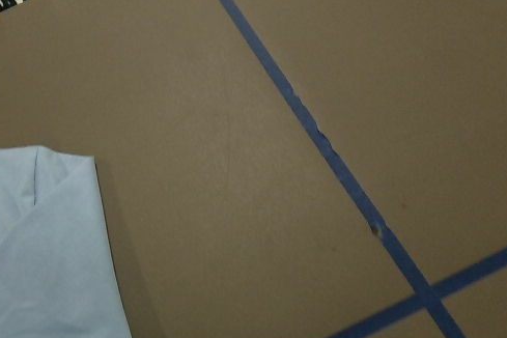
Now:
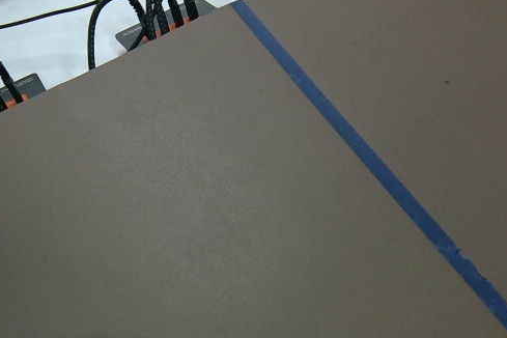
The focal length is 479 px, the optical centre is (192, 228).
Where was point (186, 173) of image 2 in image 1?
[122, 45]
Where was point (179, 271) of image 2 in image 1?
[107, 104]
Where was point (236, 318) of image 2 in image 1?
[137, 131]
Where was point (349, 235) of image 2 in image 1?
[222, 82]
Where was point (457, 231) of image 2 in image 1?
[297, 79]
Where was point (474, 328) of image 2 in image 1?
[290, 137]
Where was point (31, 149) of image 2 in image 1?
[25, 32]
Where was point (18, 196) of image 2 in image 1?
[13, 60]
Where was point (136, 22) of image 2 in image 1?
out of view
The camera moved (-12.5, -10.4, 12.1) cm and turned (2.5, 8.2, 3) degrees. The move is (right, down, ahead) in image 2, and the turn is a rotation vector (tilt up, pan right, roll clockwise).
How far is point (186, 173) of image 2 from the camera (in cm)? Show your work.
Match in image 1: (122, 45)
Lens distortion: small
Without the rotation = (122, 45) rotated by (-2.5, -8.2, -3) degrees = (42, 69)
Parallax in x = 42 - 186 = -144 px
Pixels from centre = 42 - 192 = -150 px
Depth = (focal length * move right - pixels from centre * move ahead) / parallax = (479 * (-12.5) - (-150) * 12.1) / (-144) = (-5987.5 - (-1815)) / (-144) = -4172.5 / (-144) = 29.0 cm
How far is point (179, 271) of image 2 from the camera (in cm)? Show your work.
Match in image 1: (107, 104)
Lens distortion: small
Without the rotation = (107, 104) rotated by (-2.5, -8.2, -3) degrees = (29, 128)
Parallax in x = 29 - 179 = -150 px
Pixels from centre = 29 - 192 = -163 px
Depth = (focal length * move right - pixels from centre * move ahead) / parallax = (479 * (-12.5) - (-163) * 12.1) / (-150) = (-5987.5 - (-1972.3)) / (-150) = -4015.2 / (-150) = 26.8 cm
